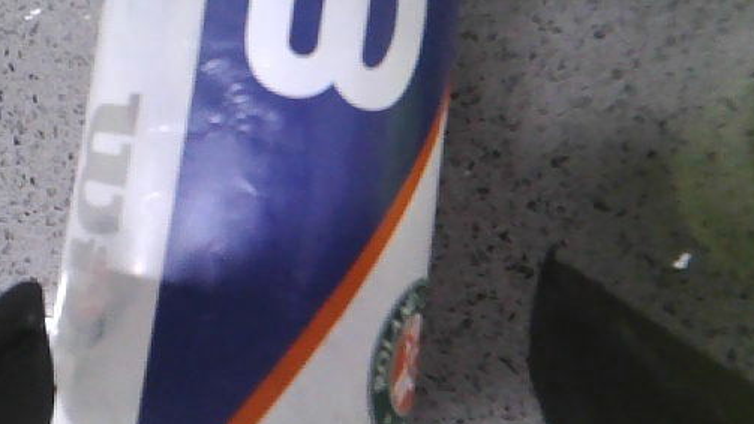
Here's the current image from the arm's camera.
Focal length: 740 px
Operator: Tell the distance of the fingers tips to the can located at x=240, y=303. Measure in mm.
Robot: ~10 millimetres
